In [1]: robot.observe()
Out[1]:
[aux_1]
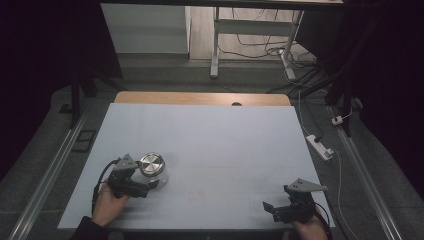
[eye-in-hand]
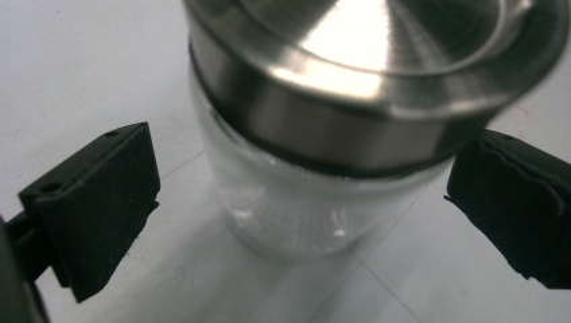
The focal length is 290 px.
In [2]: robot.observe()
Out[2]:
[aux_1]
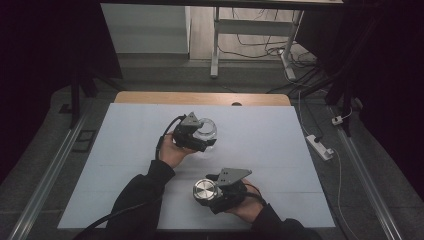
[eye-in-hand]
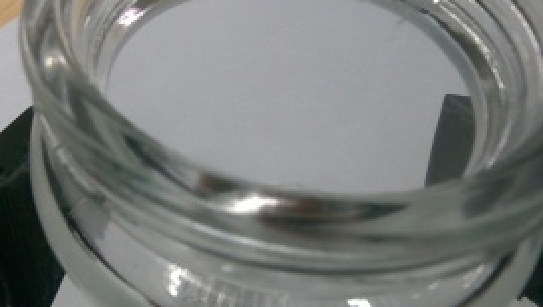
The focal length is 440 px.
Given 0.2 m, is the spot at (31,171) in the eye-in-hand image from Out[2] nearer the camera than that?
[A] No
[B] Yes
[B] Yes
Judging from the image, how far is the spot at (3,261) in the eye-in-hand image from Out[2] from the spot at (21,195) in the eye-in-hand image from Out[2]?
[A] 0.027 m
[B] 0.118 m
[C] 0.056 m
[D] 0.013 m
[D] 0.013 m
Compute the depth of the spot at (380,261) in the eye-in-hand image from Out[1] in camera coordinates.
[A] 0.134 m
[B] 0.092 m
[A] 0.134 m
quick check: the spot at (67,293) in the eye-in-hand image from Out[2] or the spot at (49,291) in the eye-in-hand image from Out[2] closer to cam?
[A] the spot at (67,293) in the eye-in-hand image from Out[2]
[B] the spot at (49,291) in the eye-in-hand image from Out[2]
[B] the spot at (49,291) in the eye-in-hand image from Out[2]
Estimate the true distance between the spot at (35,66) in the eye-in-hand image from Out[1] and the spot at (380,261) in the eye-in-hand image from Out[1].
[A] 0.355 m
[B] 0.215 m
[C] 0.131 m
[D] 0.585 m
[B] 0.215 m
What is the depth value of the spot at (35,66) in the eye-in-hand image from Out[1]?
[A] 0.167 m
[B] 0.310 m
[A] 0.167 m
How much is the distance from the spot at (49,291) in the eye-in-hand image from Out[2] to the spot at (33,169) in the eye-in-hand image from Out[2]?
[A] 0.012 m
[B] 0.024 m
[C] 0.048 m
[B] 0.024 m
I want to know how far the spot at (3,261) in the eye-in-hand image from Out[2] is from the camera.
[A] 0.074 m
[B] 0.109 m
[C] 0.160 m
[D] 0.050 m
[A] 0.074 m
